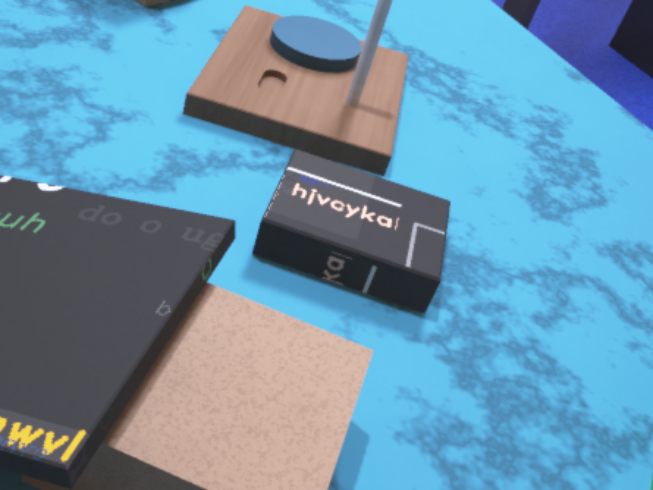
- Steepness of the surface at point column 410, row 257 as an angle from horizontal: 0 degrees
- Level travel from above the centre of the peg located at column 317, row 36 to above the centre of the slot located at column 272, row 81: 4.2 centimetres
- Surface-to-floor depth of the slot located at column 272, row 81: 0.3 centimetres
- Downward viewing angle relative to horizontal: 38 degrees
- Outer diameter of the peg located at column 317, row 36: 4.0 centimetres
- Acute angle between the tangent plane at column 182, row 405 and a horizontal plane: 0 degrees
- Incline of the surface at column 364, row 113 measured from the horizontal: 1 degree
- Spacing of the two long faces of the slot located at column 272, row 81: 1.0 centimetres
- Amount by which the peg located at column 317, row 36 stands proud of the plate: 0.6 centimetres
